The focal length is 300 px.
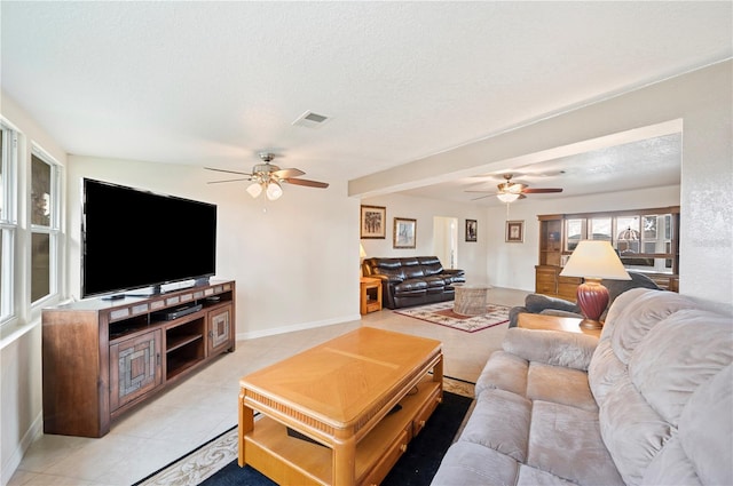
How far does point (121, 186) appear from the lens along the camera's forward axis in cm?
242

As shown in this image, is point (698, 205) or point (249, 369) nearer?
point (698, 205)

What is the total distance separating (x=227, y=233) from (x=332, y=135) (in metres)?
2.14

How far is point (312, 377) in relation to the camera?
1.81 meters

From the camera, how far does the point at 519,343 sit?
223 centimetres

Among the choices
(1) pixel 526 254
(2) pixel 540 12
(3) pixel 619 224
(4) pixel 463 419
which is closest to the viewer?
(2) pixel 540 12

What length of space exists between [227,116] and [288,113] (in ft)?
1.56

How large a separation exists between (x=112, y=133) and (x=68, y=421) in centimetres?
225

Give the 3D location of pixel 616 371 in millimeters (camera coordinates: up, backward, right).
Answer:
(-644, -1517, 1256)

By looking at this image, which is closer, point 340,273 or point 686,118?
point 686,118

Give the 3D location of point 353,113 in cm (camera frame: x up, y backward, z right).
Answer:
(99, -232, -10)

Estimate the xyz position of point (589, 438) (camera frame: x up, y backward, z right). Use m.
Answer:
(-0.84, -1.30, 0.96)

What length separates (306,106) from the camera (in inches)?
86.2

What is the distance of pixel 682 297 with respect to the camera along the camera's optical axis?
1577 millimetres

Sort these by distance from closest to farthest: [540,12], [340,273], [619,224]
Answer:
1. [540,12]
2. [340,273]
3. [619,224]

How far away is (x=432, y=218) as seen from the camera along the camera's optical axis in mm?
7773

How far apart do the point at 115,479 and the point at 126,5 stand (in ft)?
7.81

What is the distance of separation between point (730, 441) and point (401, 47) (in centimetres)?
181

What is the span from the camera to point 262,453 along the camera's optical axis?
164cm

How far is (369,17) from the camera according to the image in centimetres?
132

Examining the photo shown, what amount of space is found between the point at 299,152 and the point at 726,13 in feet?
9.91

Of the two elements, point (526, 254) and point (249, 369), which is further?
point (526, 254)

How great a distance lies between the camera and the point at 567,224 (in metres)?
6.91
